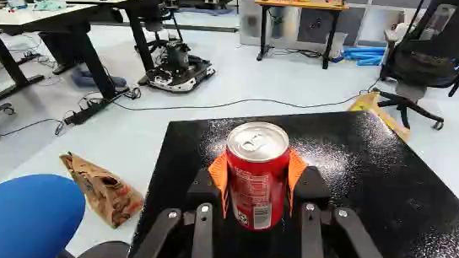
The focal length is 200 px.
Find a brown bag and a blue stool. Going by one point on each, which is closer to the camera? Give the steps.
Brown bag: pixel (105, 189), depth ≈ 86.9 cm
Blue stool: pixel (26, 228), depth ≈ 42.2 cm
Depths: 42.2 < 86.9
Answer: blue stool
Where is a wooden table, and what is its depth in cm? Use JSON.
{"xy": [320, 4], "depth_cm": 219.4}
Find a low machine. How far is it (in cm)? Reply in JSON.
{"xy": [181, 68], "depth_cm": 205.1}
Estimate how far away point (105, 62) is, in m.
2.55
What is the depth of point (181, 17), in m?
4.29
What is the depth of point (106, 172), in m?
1.00
